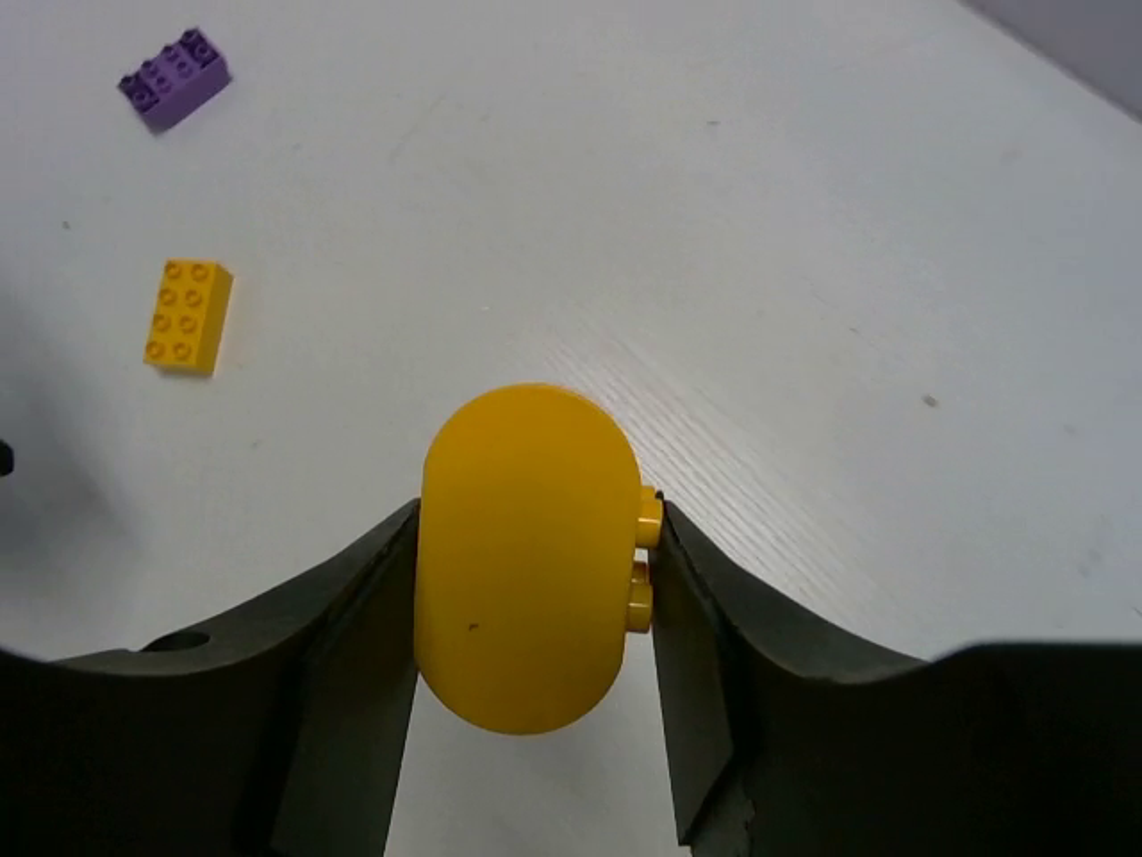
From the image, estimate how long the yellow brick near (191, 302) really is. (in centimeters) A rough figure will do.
7 centimeters.
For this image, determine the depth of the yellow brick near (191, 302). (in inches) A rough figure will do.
15 inches.
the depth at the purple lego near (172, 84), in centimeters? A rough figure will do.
43 centimeters.
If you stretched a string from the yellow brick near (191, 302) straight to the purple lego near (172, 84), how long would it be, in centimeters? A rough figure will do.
15 centimeters.
